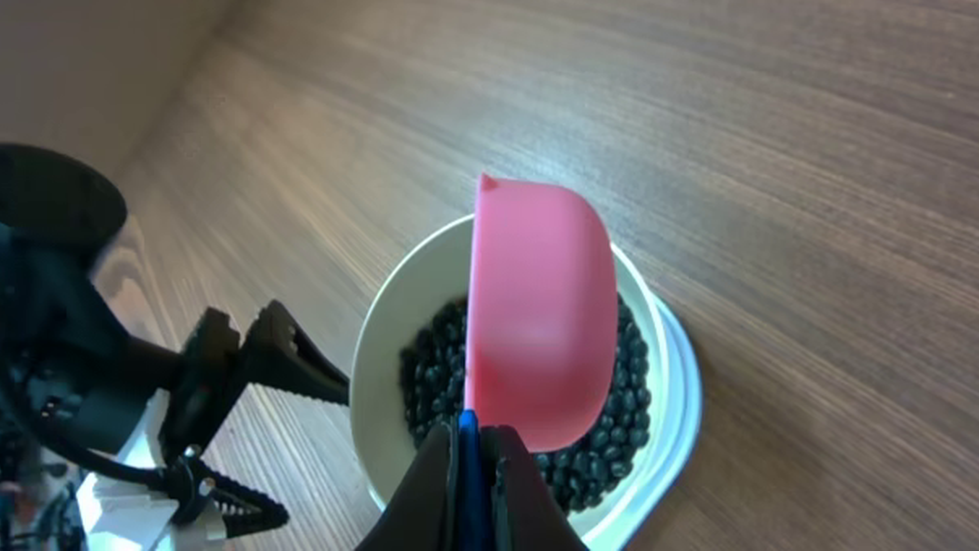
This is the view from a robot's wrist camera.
Work out how much the end effector should move sideways and vertically to point at the pink scoop. (Unit: centimetres)
=> right 1.6cm, up 1.1cm
Is the white bowl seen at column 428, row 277 inside 10cm of the manipulator's finger tips?
[A] No
[B] Yes
=> A
How far forward, along the gripper's axis, is the pink scoop from the tips of the jaws?
[A] 7.1cm
[B] 3.6cm
[C] 1.8cm
=> B
